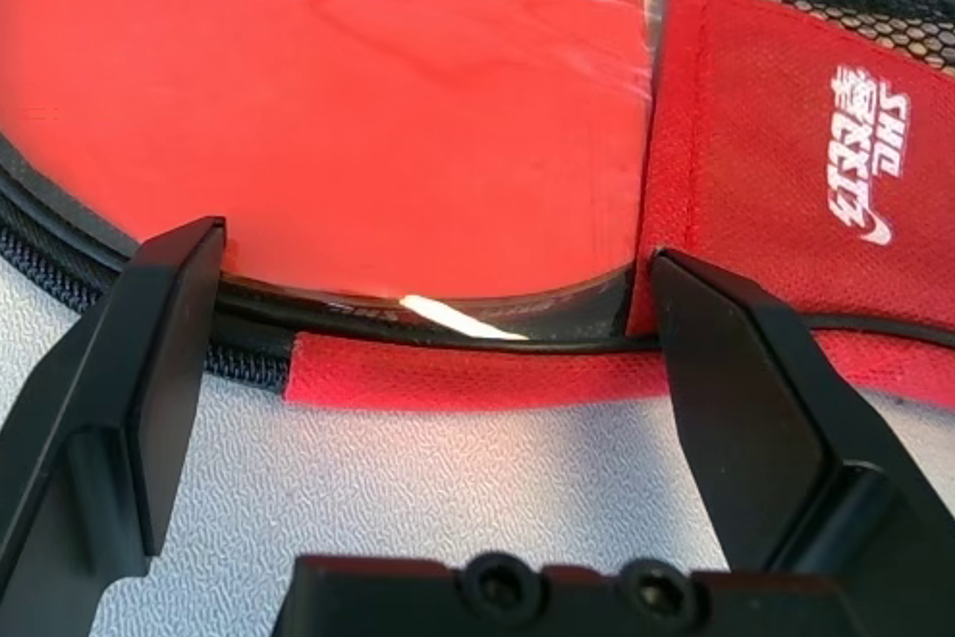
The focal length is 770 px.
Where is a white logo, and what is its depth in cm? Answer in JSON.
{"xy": [869, 112], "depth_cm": 15.1}
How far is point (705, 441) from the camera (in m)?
0.102
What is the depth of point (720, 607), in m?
0.058
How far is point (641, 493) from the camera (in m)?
0.131
